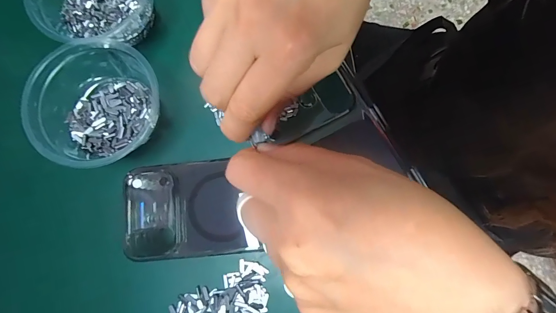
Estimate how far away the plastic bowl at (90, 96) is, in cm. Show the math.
Edge pixels: (21, 104), (160, 104)
True size ≈ 12.5 cm
Apparent size = 160 − 21 = 139 px
Focal length ≈ 310 px
Depth = focal length × true size / apparent size = 310 × 12.5 / 139 = 27.9 cm
